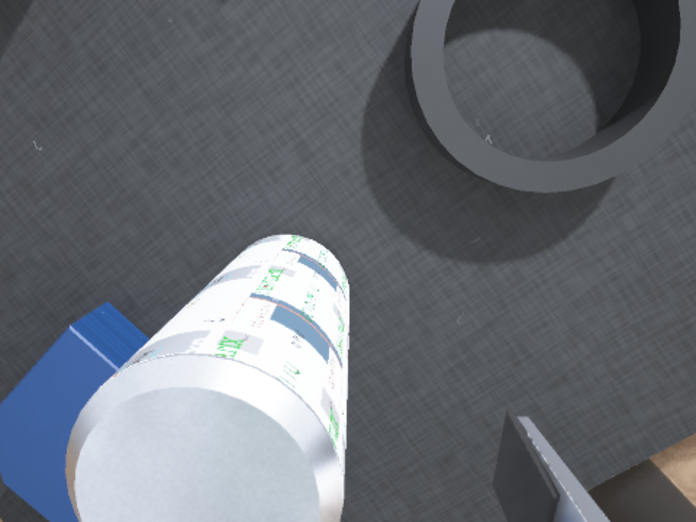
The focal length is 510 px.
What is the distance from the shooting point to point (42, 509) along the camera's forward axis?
0.209 metres

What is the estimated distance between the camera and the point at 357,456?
238 mm

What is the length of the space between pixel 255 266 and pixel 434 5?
0.346 ft

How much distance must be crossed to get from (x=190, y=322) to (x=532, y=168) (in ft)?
0.437

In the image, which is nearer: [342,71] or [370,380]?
[342,71]

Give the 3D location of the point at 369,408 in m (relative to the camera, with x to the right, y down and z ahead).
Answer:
(0.009, 0.066, 0.233)

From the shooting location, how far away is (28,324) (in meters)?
0.226

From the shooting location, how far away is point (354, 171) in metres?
0.210

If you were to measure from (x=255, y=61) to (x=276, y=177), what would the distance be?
0.150 feet

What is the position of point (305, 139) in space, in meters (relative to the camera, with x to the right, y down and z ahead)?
(-0.018, -0.049, 0.207)

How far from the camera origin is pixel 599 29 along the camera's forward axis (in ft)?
0.648

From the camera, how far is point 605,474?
0.238 meters

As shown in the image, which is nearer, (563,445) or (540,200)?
(540,200)

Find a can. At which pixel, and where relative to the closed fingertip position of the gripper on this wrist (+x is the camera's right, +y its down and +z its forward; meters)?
(228, 402), offset (-0.002, -0.010, -0.006)

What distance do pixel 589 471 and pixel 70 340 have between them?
22.9cm

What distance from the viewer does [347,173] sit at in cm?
21.0

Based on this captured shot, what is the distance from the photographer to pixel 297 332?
0.375 feet
